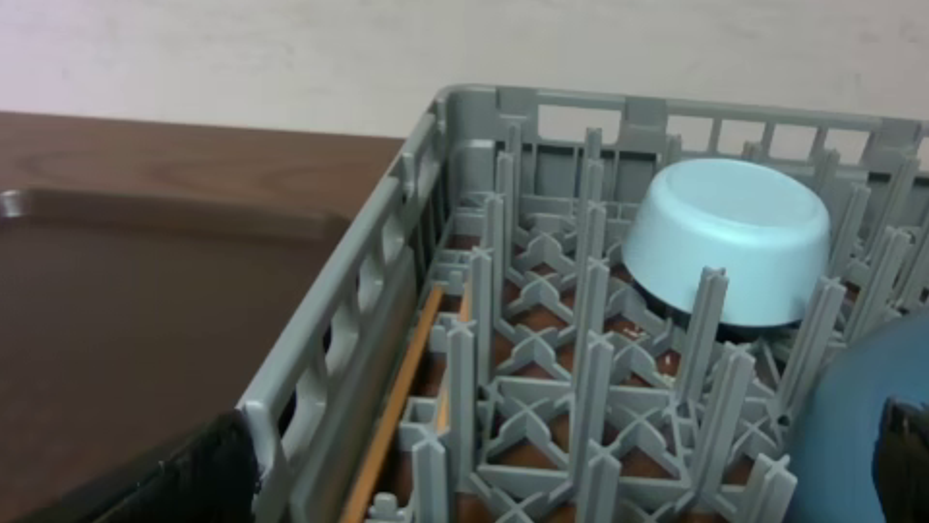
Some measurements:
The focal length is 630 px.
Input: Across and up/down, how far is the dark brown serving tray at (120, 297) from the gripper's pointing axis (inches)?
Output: left by 10.3in, then down by 4.7in
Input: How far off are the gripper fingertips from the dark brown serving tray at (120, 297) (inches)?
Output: 15.1in
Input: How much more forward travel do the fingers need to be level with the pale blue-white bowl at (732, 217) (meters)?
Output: 0.222m
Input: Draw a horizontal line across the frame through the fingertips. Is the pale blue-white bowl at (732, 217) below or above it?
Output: above
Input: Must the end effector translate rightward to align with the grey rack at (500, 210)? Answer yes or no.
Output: no
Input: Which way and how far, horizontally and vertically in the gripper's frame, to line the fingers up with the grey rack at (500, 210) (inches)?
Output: left by 1.3in, then down by 2.9in
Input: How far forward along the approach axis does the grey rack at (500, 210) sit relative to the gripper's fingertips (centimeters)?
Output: 28.1cm
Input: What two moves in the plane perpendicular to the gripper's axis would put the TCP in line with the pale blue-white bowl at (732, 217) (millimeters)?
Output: right by 90mm, then down by 54mm
